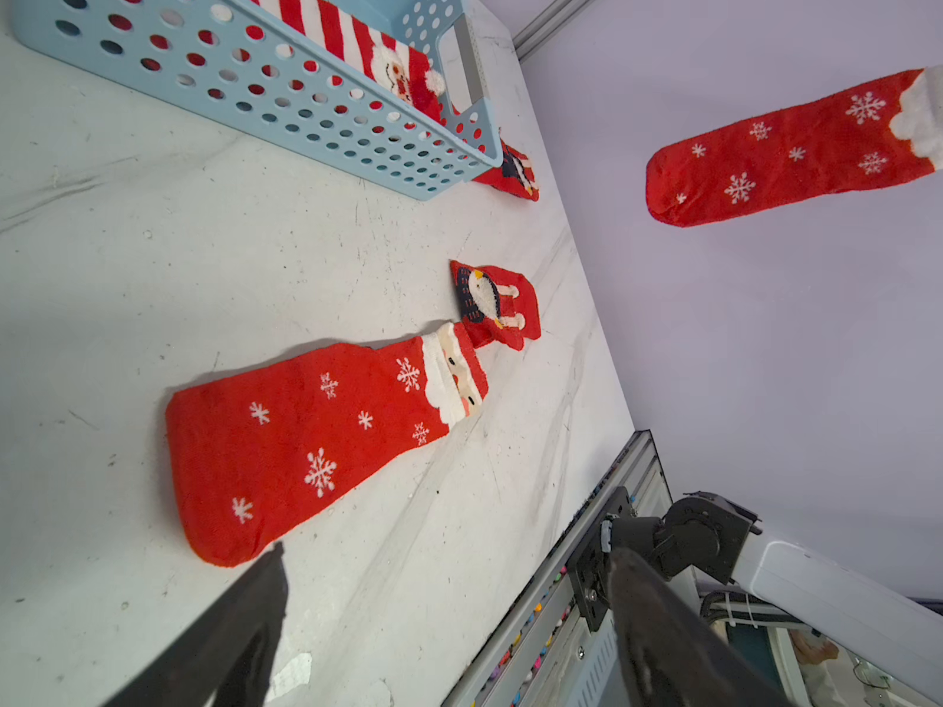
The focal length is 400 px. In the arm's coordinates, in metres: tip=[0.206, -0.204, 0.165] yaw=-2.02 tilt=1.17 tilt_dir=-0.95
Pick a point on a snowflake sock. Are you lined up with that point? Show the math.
Snowflake sock: at (284, 433)
Where the gripper would land if lowered straight down: (223, 568)
Error right in the image ≈ 0.018 m
Error up in the image ≈ 0.062 m
Image right, in the arm's axes = (cos(yaw), sin(yaw)) = (cos(-2.02), sin(-2.02)) = (-0.434, -0.901)
Image up, in the arm's axes = (-sin(yaw), cos(yaw)) = (0.901, -0.434)
Move = error right * image right + error up * image up = 0.018 * (-0.434, -0.901) + 0.062 * (0.901, -0.434) = (0.048, -0.043) m
New position = tip + move = (0.206, -0.204) + (0.048, -0.043) = (0.254, -0.247) m
Distance to move = sqrt(0.048^2 + (-0.043)^2) = 0.064 m
Lined up (within 0.02 m)? 0.064 >= 0.02, so no
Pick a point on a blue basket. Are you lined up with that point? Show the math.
Blue basket: at (390, 145)
Where the gripper would land if lowered straight down: (223, 568)
Error right in the image ≈ 0.033 m
Error up in the image ≈ 0.250 m
Image right, in the arm's axes = (cos(yaw), sin(yaw)) = (cos(-2.02), sin(-2.02)) = (-0.434, -0.901)
Image up, in the arm's axes = (-sin(yaw), cos(yaw)) = (0.901, -0.434)
Move = error right * image right + error up * image up = 0.033 * (-0.434, -0.901) + 0.250 * (0.901, -0.434) = (0.211, -0.138) m
New position = tip + move = (0.206, -0.204) + (0.211, -0.138) = (0.417, -0.342) m
Distance to move = sqrt(0.211^2 + (-0.138)^2) = 0.252 m
Lined up (within 0.02 m)? 0.252 >= 0.02, so no
